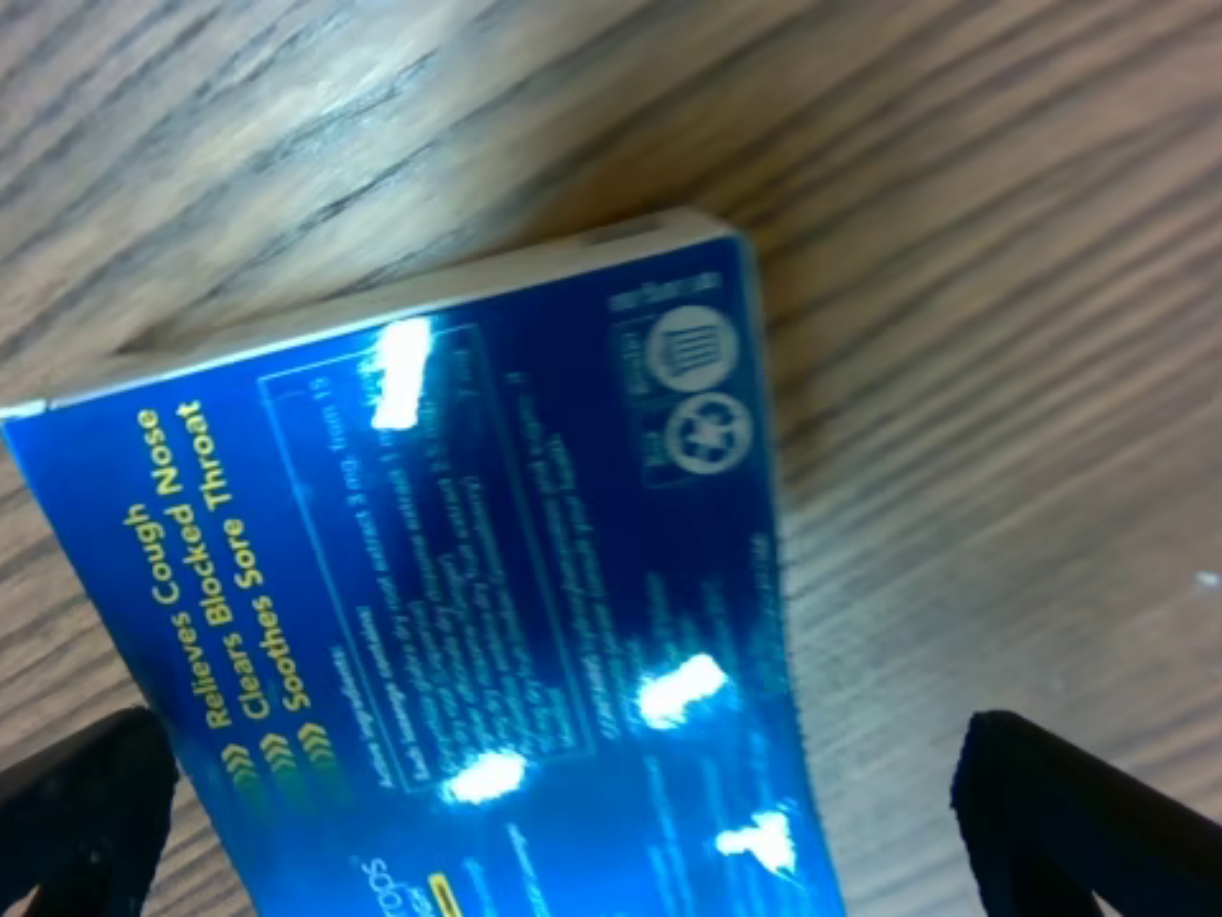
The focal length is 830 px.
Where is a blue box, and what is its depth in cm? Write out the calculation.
Position in the image: (411, 513)
Endpoints: (120, 651), (776, 560)
Size in the image = √((776 − 120)² + (651 − 560)²) = 662 px
Physical size ≈ 7.7 cm
Distance = focal length × physical size / size in the image = 830 × 7.7 / 662 = 9.7 cm
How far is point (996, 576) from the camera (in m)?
0.131
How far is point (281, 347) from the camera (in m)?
0.087
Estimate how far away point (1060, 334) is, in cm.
11.7
